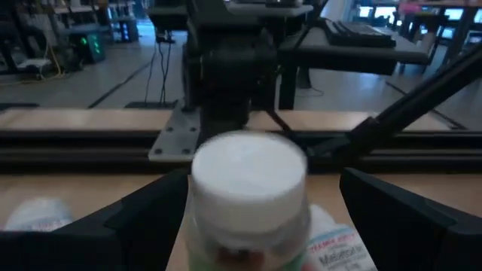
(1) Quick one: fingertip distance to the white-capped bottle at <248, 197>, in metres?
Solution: 0.03
